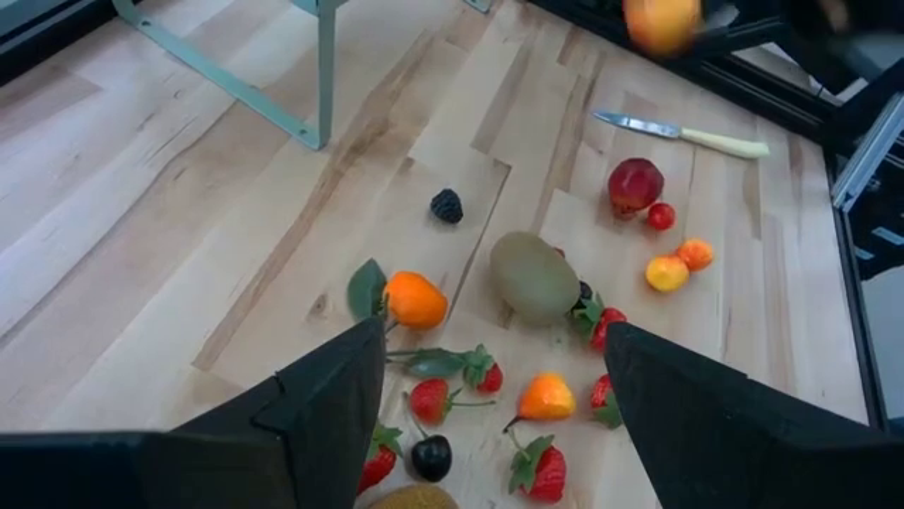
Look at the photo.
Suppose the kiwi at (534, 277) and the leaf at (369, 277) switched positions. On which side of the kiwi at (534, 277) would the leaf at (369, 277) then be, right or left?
Right.
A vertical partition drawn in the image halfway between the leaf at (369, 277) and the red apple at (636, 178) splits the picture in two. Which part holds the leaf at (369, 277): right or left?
Left.
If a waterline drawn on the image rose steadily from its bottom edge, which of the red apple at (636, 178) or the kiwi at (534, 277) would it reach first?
The kiwi.
